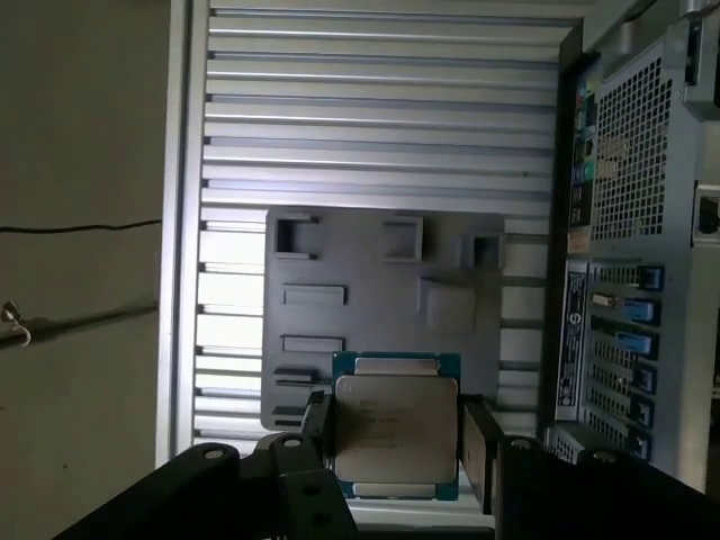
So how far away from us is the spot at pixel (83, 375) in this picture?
approximately 1272 millimeters

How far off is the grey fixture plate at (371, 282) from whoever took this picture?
approximately 409 millimeters

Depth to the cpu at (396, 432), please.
approximately 156 millimeters

